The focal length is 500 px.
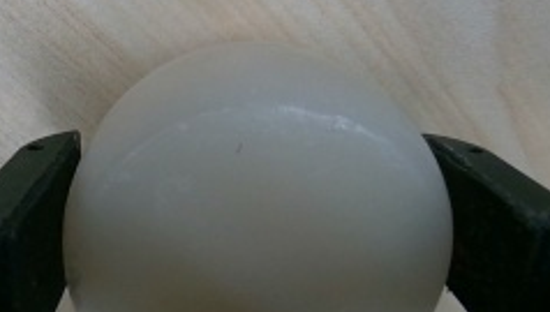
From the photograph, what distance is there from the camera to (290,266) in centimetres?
7.9

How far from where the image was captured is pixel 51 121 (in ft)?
0.343

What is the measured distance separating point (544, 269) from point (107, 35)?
8.5cm

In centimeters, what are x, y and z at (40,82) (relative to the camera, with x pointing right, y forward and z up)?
(-5.0, 10.1, 1.6)

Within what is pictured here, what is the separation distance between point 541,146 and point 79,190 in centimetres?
10.8

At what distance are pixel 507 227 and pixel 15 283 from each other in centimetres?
6.9

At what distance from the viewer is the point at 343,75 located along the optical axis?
0.271 ft

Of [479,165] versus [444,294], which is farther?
[444,294]

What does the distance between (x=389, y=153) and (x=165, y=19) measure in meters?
0.054

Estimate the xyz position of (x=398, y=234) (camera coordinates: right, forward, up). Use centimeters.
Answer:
(1.8, 8.0, -1.2)

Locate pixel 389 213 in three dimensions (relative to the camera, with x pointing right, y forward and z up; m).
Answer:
(0.017, 0.079, -0.009)

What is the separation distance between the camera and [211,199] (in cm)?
7.3

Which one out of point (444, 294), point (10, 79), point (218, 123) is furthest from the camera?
point (444, 294)

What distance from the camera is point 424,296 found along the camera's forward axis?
0.086 meters

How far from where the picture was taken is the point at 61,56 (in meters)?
0.100

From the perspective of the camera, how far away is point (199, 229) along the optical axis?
0.075 m

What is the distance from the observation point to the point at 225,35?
0.105 metres

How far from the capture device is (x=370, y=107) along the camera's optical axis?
78 millimetres

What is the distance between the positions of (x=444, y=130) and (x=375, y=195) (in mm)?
53

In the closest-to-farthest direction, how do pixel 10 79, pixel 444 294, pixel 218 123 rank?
pixel 218 123 → pixel 10 79 → pixel 444 294

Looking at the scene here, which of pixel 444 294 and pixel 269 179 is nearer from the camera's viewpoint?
pixel 269 179

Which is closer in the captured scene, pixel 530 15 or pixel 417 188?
pixel 417 188

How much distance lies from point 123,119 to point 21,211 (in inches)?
0.79
